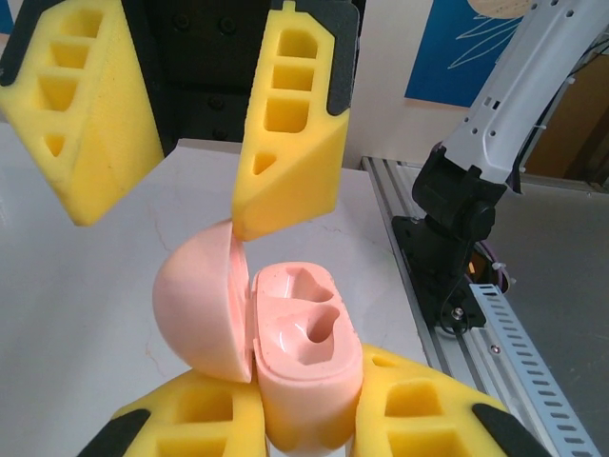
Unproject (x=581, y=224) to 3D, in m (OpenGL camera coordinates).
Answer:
(0.492, 0.004, -0.659)

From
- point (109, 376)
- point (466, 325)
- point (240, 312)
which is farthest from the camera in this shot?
point (466, 325)

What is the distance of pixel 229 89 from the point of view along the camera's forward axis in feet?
0.480

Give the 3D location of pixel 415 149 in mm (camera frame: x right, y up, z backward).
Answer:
(216, 150, -734)

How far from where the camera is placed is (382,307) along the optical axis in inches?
16.47

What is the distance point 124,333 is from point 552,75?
456 millimetres

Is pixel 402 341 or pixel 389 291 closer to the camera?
pixel 402 341

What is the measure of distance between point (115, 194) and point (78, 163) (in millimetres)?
21

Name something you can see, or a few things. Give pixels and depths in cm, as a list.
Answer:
- charging case [285, 333]: 7.6 cm

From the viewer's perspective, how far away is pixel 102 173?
10.0 centimetres

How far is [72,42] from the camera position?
0.098m

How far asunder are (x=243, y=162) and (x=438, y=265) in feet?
1.332

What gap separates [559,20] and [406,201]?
1.101 feet

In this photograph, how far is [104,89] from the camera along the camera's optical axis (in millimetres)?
98

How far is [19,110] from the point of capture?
3.56 inches

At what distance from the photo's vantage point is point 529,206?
0.684 meters

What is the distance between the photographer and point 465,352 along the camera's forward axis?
38.7 centimetres

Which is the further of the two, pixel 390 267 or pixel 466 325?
pixel 390 267
